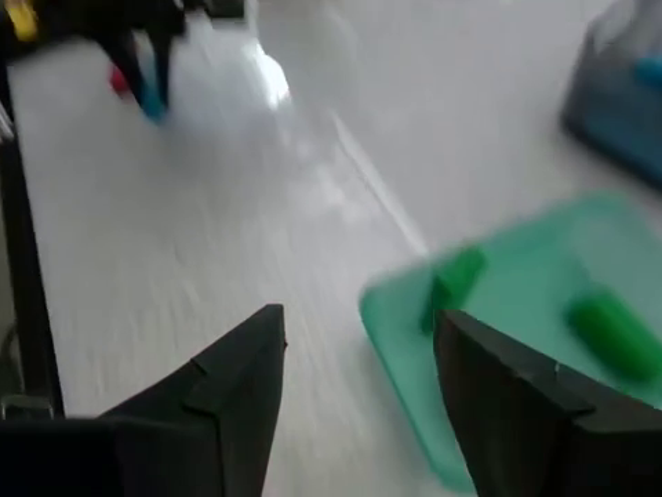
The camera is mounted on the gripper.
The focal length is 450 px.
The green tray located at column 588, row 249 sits 299 mm from the gripper's fingertips.
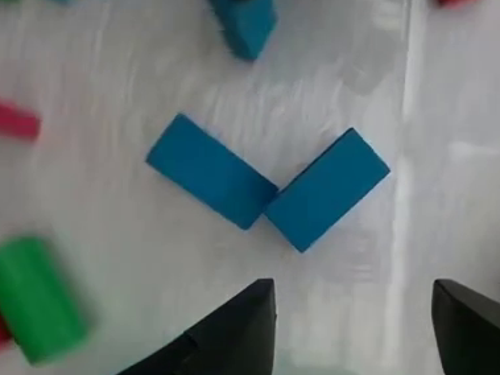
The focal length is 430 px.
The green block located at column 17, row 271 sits 181 mm from the gripper's fingertips.
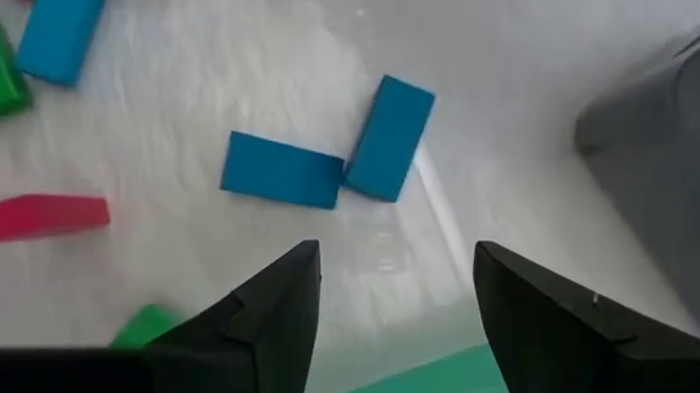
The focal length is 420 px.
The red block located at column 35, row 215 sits 153 mm from the gripper's fingertips.
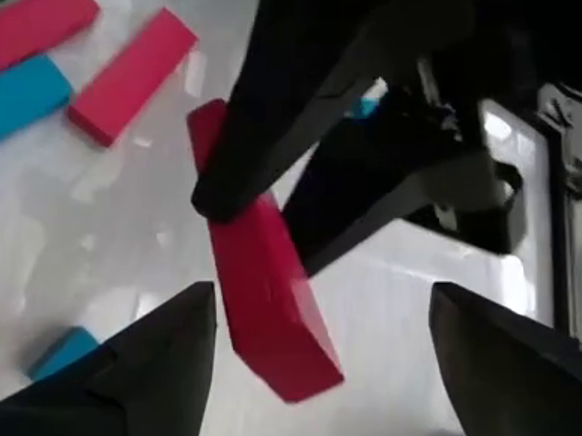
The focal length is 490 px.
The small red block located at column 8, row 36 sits 217 mm from the gripper's fingertips.
